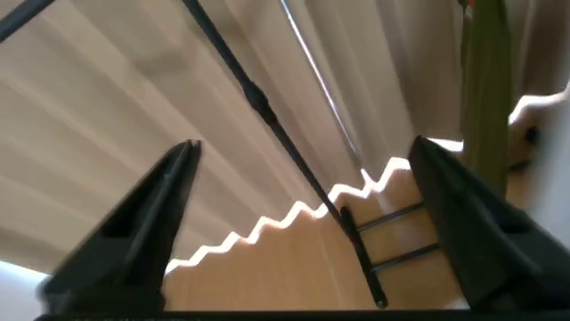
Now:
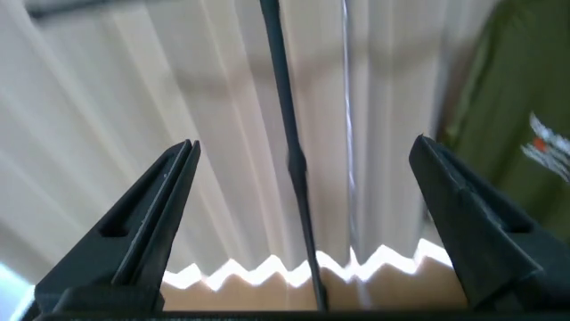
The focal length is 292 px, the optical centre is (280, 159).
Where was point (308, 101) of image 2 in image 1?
[260, 43]
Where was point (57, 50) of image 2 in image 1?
[30, 81]
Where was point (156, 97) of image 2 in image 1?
[129, 92]
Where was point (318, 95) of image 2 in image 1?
[266, 35]
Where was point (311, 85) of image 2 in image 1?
[255, 27]
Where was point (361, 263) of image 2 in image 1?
[376, 180]
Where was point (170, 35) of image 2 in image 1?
[114, 30]
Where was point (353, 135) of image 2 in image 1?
[315, 61]
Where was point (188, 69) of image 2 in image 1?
[143, 55]
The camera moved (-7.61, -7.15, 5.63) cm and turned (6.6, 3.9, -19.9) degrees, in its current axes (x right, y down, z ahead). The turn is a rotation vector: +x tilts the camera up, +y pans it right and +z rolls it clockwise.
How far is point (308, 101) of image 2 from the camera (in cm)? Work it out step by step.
In image 1: (260, 43)
Lens distortion: small
Corrected for the turn = (260, 43) rotated by (-6.6, -3.9, 19.9) degrees = (275, 76)
Disparity in x = 275 - 308 = -33 px
Pixels from centre = 275 - 280 = -5 px
Depth = (focal length · move right - pixels from centre · move ahead) / disparity = (292 · (-7.61) - (-5) · 5.63) / (-33) = (-2222.12 - (-28.15)) / (-33) = -2193.97 / (-33) = 66.5 cm
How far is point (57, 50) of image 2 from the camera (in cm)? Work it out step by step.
In image 1: (30, 81)
Lens distortion: small
Corrected for the turn = (30, 81) rotated by (-6.6, -3.9, 19.9) degrees = (43, 28)
Disparity in y = 28 - 50 = -22 px
Pixels from centre = 28 - 159 = -131 px
Depth = (focal length · move down - pixels from centre · move ahead) / disparity = (292 · (-7.15) - (-131) · 5.63) / (-22) = (-2087.8 - (-737.53)) / (-22) = -1350.27 / (-22) = 61.4 cm
